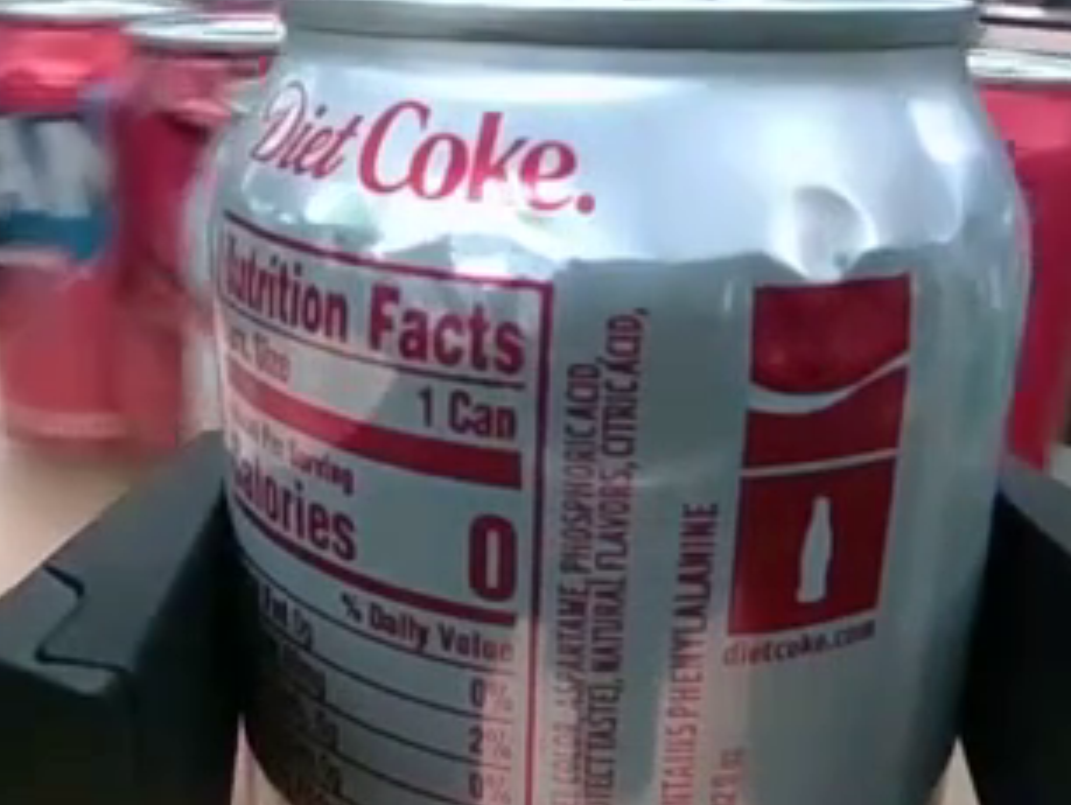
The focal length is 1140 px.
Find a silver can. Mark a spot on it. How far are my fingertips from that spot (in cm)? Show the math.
Where the fingertips would meet: pixel (599, 492), depth ~ 10.9 cm
Silver can: pixel (617, 253), depth ~ 6.4 cm
Forward = object depth - fingertip depth = 6.4 - 10.9 = -4.5 cm
Right of the fingertips ~ -0.3 cm
Down from the fingertips ~ -2.1 cm
Total distance = sqrt(forward**2 + right**2 + down**2) = sqrt((-4.5)**2 + (-0.3)**2 + (-2.1)**2) = 5.0 cm
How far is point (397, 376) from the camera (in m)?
0.068
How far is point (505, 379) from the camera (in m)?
0.066
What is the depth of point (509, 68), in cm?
6.9
